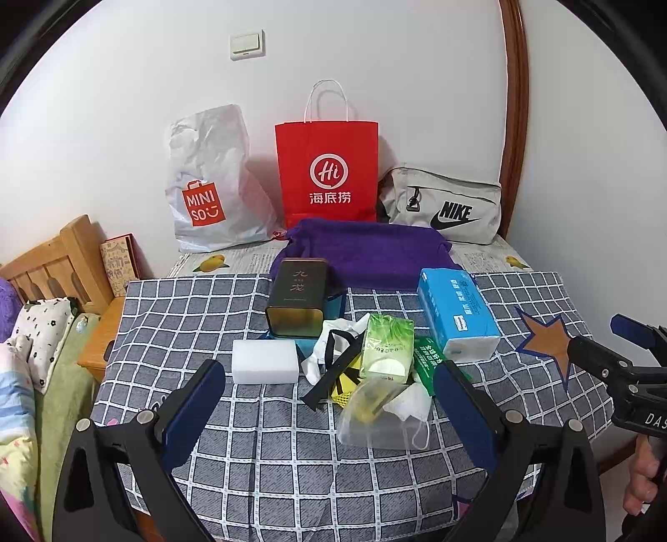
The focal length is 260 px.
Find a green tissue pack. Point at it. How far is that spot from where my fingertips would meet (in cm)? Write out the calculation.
Where the fingertips would meet: at (328, 356), depth ≈ 13.1 cm
Green tissue pack: at (387, 348), depth ≈ 27.0 cm
Ahead = object depth - fingertip depth = 27.0 - 13.1 = 13.9 cm
Right of the fingertips ≈ 6.4 cm
Down from the fingertips ≈ 2.9 cm
Distance = √(ahead² + right² + down²) = √(13.9² + 6.4² + 2.9²) = 15.6 cm
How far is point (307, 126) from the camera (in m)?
0.466
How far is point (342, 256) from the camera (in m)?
0.527
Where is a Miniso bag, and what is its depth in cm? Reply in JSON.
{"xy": [208, 184], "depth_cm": 43.8}
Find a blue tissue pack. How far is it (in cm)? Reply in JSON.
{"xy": [456, 311], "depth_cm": 32.0}
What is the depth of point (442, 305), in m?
0.334
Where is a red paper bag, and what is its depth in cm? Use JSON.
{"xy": [327, 167], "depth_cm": 52.4}
